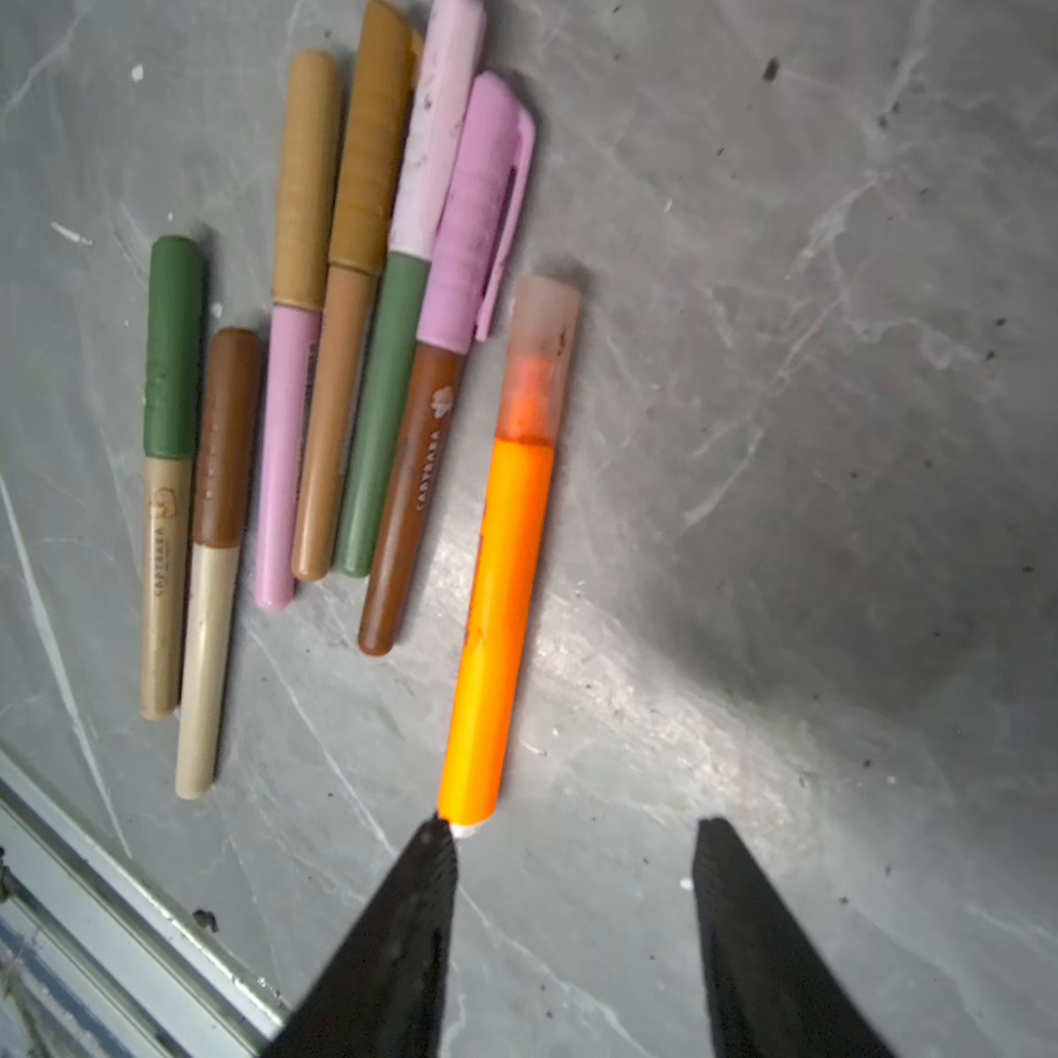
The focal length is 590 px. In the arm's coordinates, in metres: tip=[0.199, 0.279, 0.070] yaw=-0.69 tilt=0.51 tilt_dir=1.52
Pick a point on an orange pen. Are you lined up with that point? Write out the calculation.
Orange pen: at (504, 596)
Spot straight below the gripper: (635, 707)
Offset right in the picture ≈ -0.029 m
Offset up in the picture ≈ 0.028 m
Picture right, in the arm's axes = (cos(yaw), sin(yaw)) = (cos(-0.69), sin(-0.69)) = (0.771, -0.637)
Picture up, in the arm's axes = (-sin(yaw), cos(yaw)) = (0.637, 0.771)
Move = offset right × picture right + offset up × picture up = -0.029 × (0.771, -0.637) + 0.028 × (0.637, 0.771) = (-0.005, 0.040) m
Goal = tip + move = (0.199, 0.279) + (-0.005, 0.040) = (0.194, 0.319) m
Distance to move = √((-0.005)² + 0.040²) = 0.040 m
Lined up (within 0.02 m)? 0.040 ≥ 0.02, so no
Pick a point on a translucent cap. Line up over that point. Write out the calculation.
Translucent cap: at (544, 358)
Spot straight below the gripper: (635, 707)
Offset right in the picture ≈ -0.019 m
Offset up in the picture ≈ 0.081 m
Picture right, in the arm's axes = (cos(yaw), sin(yaw)) = (cos(-0.69), sin(-0.69)) = (0.771, -0.637)
Picture up, in the arm's axes = (-sin(yaw), cos(yaw)) = (0.637, 0.771)
Move = offset right × picture right + offset up × picture up = -0.019 × (0.771, -0.637) + 0.081 × (0.637, 0.771) = (0.037, 0.075) m
Goal = tip + move = (0.199, 0.279) + (0.037, 0.075) = (0.236, 0.354) m
Distance to move = √(0.037² + 0.075²) = 0.084 m
Lined up already (within 0.02 m)? 0.084 ≥ 0.02, so no
